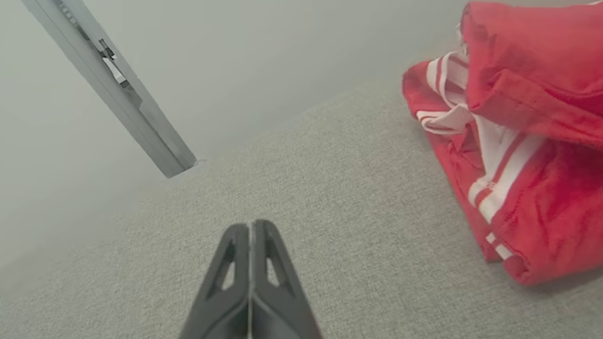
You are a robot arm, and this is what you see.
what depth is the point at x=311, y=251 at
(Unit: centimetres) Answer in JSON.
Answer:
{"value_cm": 24.8}
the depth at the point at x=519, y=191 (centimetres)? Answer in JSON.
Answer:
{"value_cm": 18.9}
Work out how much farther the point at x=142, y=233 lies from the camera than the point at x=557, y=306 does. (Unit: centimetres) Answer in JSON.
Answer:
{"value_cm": 18.9}
